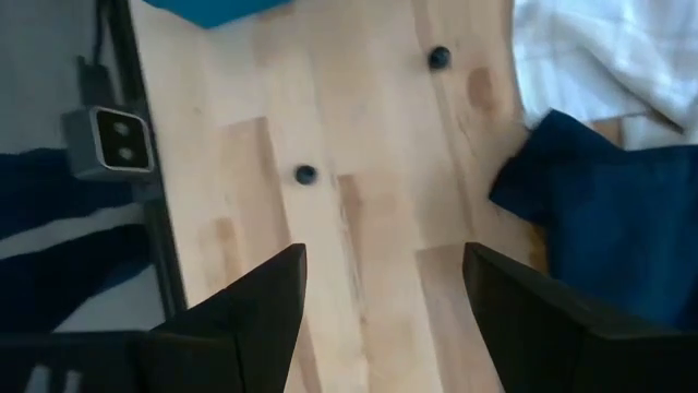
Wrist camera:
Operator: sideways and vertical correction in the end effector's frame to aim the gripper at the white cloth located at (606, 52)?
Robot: Right by 14.8 cm and up by 6.3 cm
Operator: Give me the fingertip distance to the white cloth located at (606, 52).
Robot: 21.6 cm
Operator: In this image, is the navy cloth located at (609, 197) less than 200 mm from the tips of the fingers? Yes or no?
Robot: Yes
